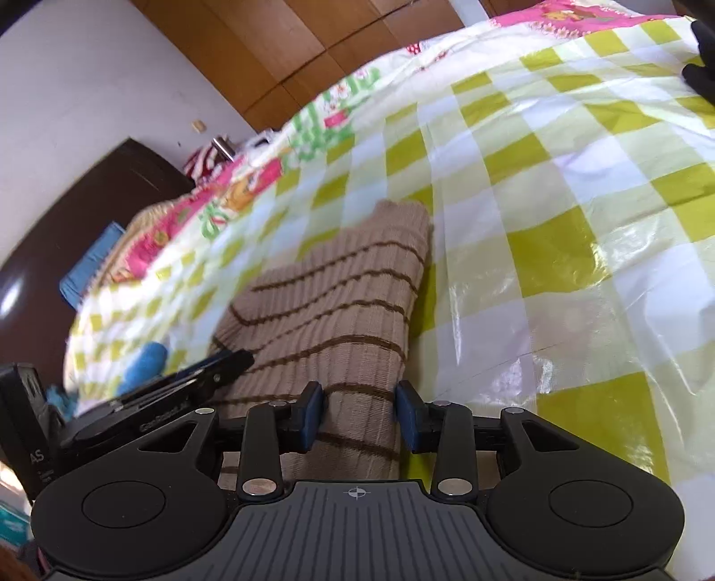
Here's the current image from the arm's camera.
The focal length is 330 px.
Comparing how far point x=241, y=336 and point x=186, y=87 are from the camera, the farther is point x=186, y=87.
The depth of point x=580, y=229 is 16 centimetres.
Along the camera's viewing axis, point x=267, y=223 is 49 centimetres out.
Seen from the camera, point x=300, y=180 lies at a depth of 51 centimetres.
